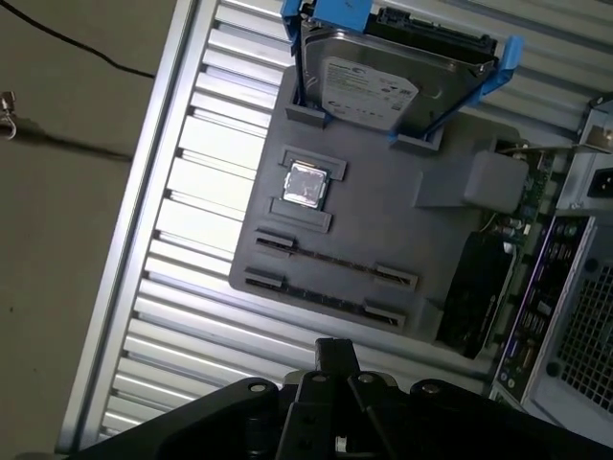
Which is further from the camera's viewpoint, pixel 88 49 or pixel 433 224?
pixel 88 49

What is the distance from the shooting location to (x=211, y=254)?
34.7cm

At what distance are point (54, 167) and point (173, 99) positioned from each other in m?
0.810

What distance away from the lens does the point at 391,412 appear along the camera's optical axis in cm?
9.1

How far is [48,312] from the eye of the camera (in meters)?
0.998

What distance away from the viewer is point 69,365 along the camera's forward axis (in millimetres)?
1008

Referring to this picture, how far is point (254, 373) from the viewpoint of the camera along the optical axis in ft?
1.162

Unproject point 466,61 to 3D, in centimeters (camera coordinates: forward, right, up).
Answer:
(18.4, 7.8, 8.4)

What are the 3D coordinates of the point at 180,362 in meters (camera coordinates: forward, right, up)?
(0.356, -0.119, -0.121)

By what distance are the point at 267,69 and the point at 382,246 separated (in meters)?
0.187

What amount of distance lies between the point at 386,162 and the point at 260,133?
115 mm

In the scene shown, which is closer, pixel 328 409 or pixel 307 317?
pixel 328 409

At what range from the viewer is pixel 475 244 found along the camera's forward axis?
29.7 centimetres

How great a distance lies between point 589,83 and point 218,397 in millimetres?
397

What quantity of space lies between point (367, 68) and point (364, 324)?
0.721ft

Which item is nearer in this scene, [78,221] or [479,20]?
[479,20]

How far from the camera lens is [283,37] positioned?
1.093ft

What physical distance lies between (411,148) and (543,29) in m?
0.163

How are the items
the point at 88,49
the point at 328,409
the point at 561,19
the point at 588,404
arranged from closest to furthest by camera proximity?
the point at 328,409 → the point at 588,404 → the point at 561,19 → the point at 88,49

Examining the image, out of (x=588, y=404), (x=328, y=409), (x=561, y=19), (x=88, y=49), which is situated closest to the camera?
(x=328, y=409)

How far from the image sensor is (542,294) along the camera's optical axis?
315 mm

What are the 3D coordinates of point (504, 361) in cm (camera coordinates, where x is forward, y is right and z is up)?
(34.0, 17.9, -11.6)

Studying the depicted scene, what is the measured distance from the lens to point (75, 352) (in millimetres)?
1003
